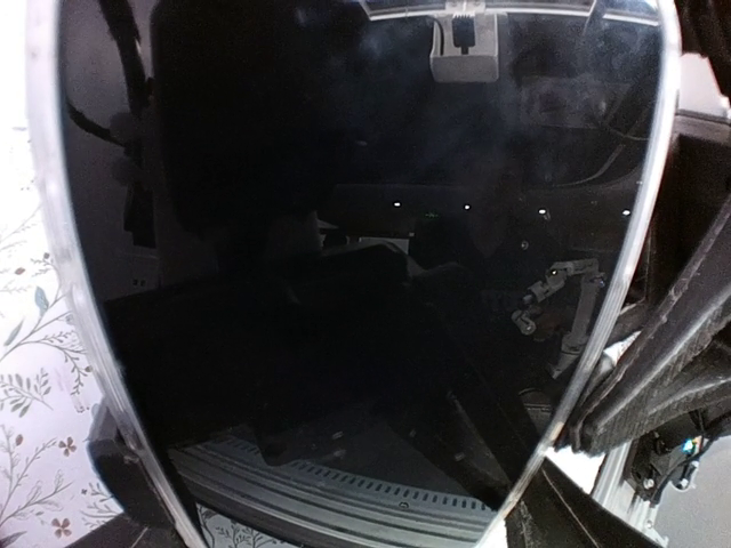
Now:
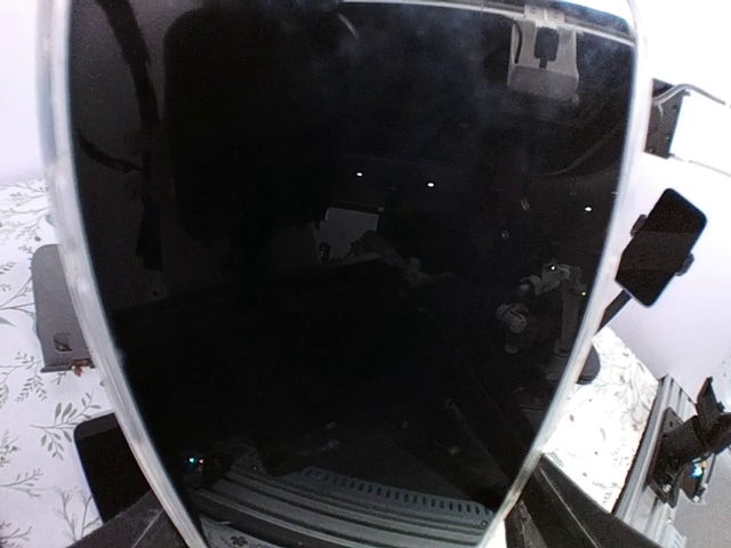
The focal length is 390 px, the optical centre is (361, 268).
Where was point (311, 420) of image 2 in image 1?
moved
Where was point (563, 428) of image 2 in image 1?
hidden
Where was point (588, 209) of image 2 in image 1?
moved
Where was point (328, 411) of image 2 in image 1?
moved
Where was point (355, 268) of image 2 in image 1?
moved
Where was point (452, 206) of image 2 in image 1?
moved
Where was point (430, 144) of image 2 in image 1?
moved
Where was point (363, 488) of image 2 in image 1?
moved
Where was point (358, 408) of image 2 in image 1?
moved
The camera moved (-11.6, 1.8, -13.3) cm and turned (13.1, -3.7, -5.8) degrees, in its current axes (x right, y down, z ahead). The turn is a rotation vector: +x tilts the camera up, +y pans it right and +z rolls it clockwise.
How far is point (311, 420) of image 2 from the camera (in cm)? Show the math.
Match in image 1: it moved, so can't triangulate
Estimated depth ≈ 6.1 cm
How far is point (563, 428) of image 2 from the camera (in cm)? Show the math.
Match in image 1: hidden, so can't triangulate
Estimated depth ≈ 39.7 cm
